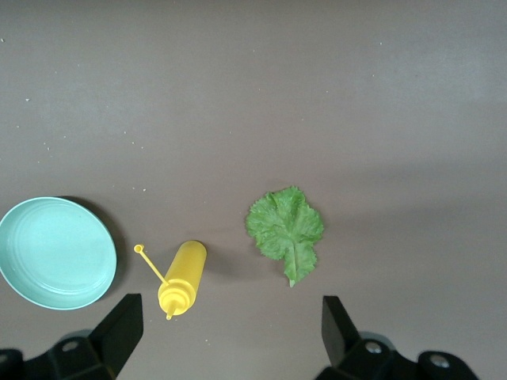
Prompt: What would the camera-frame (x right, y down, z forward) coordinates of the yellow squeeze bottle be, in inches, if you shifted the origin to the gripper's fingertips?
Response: (-3.3, 2.4, 8.3)

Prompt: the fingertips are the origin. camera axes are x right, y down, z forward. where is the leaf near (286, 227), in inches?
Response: (2.4, 0.0, 13.2)

